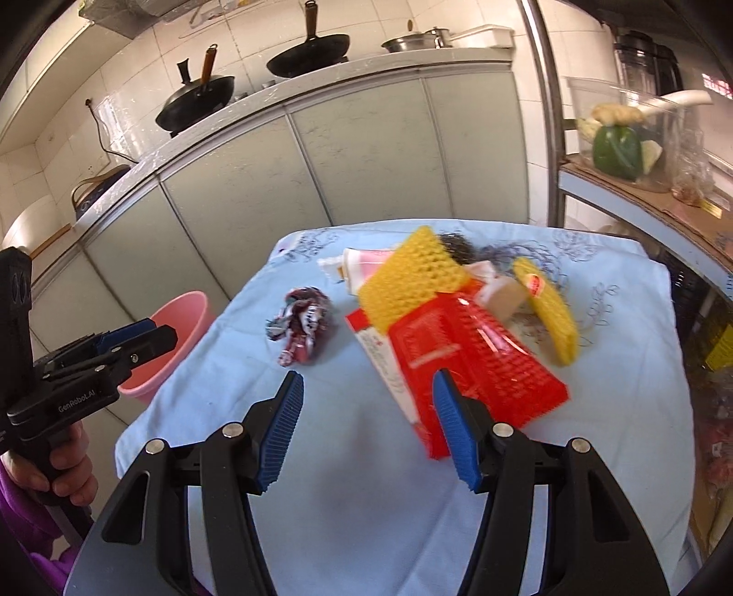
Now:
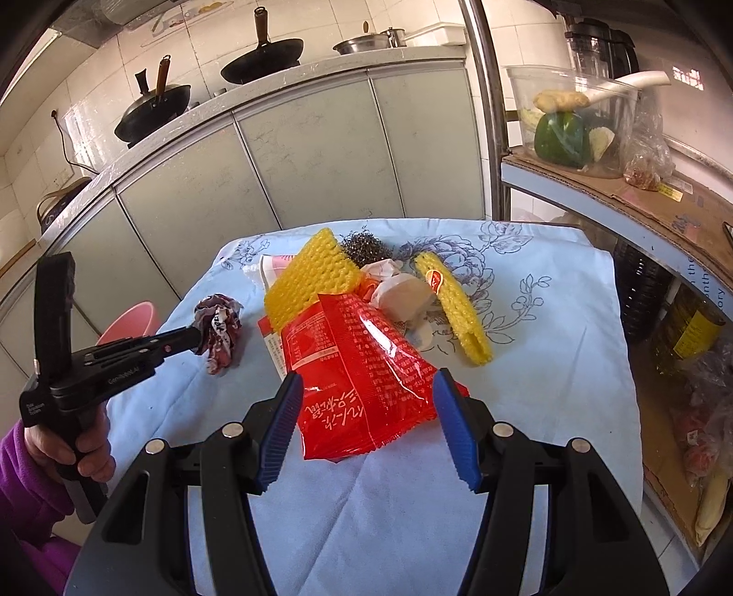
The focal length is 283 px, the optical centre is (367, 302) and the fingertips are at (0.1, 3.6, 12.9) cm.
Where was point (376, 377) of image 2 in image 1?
[494, 375]
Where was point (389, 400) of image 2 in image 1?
[506, 397]
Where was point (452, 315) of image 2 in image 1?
[555, 317]
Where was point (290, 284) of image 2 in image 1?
[391, 280]
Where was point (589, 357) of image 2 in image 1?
[654, 362]
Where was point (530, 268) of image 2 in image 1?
[601, 277]
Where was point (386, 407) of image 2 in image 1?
[505, 404]
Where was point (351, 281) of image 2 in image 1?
[461, 280]
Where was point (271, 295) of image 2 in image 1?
[367, 290]
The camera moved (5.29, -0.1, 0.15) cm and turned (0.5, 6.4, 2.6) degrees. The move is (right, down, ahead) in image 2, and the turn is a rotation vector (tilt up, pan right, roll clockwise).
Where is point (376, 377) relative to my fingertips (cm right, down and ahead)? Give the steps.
Same point in image 1: (494, 375)
Lens distortion: too large to triangulate
Depth by eye ≈ 14.9 cm
Right of the camera ≈ 0.5 cm
Down from the camera ≈ 4.1 cm
Offset = (right, down, depth) - fingertips = (0.5, 4.1, 14.9) - (0.1, 3.6, 12.9) = (0.4, 0.5, 2.0) cm
Between the fingers? no
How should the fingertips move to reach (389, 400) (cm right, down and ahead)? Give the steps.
Same point in image 1: (506, 397)
Lens distortion: too large to triangulate
Depth by eye ≈ 14.2 cm
Right of the camera ≈ 1.1 cm
Down from the camera ≈ 5.1 cm
Offset = (right, down, depth) - fingertips = (1.1, 5.1, 14.2) - (0.1, 3.6, 12.9) = (1.0, 1.5, 1.3) cm
Between the fingers? maybe
